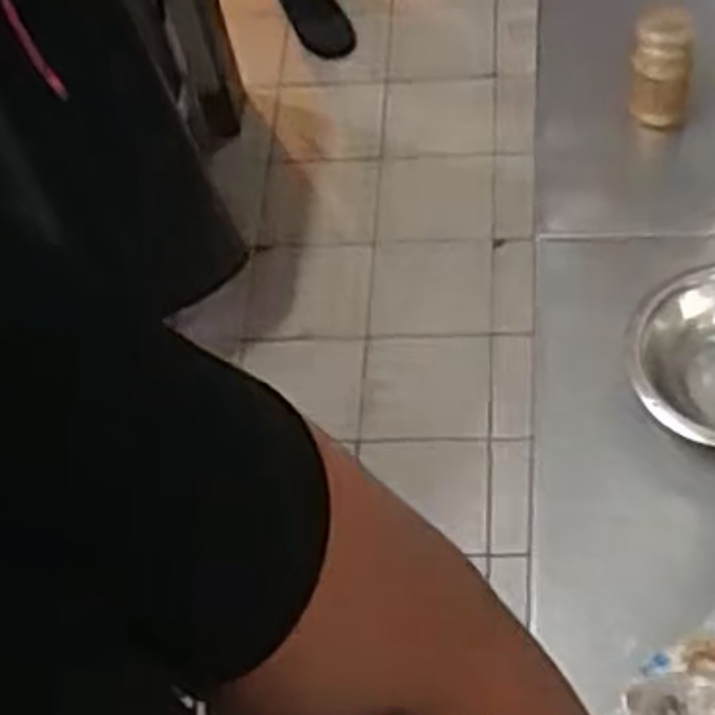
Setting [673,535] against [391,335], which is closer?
[673,535]

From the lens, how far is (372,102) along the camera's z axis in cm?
210.5

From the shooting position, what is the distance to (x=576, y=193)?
902 millimetres

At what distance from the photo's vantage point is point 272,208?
1984mm

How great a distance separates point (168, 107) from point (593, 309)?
0.901 m

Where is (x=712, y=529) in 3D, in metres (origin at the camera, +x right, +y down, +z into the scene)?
(0.234, 0.112, 0.758)

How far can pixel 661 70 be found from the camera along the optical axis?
3.012 ft

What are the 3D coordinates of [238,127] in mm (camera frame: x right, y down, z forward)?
(-191, -370, 2051)

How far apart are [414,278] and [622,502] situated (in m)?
1.174

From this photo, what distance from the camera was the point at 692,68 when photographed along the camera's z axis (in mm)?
911

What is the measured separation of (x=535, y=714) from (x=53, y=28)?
4.530ft

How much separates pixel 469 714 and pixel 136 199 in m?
1.407

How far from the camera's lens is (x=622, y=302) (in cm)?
87.7

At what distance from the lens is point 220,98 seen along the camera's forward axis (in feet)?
6.845

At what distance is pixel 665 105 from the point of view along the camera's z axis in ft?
3.080

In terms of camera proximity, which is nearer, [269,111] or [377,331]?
[377,331]

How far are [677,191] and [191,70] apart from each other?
3.915 ft

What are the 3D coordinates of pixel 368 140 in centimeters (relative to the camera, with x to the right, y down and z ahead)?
(2.3, -36.4, 211.2)

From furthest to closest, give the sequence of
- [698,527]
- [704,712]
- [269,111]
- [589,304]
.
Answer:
[269,111] → [589,304] → [698,527] → [704,712]

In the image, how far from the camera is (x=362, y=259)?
1.934 metres

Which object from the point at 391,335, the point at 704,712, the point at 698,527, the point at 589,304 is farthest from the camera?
the point at 391,335

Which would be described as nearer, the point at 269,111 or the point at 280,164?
the point at 280,164

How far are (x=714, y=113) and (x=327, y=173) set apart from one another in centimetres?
128.7
